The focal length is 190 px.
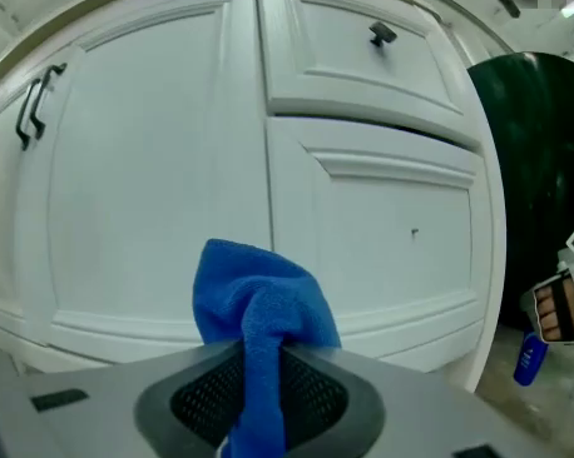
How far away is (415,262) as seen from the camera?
176 millimetres

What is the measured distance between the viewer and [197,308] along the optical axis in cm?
11.0

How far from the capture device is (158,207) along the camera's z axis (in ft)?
0.45

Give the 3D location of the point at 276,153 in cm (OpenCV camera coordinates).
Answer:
(-0.8, -6.3, 15.4)

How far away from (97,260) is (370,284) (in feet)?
0.85

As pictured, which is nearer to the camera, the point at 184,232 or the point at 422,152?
the point at 184,232

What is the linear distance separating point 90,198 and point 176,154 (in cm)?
9.8

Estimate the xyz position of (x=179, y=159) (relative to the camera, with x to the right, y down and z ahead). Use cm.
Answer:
(-8.9, -6.1, 14.2)

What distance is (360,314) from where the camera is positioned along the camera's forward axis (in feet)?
0.54

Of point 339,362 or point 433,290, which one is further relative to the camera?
point 433,290

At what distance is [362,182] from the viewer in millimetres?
166

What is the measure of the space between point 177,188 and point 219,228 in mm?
51

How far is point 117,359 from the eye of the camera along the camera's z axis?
0.12 meters

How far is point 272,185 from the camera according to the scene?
6.05 inches

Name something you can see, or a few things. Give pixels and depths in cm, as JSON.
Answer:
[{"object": "cloth", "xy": [256, 305], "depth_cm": 9.7}, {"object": "door panels", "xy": [152, 169], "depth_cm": 13.8}]

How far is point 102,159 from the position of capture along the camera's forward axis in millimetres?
128

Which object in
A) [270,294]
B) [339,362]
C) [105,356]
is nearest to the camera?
[339,362]

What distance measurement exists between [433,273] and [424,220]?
58 mm
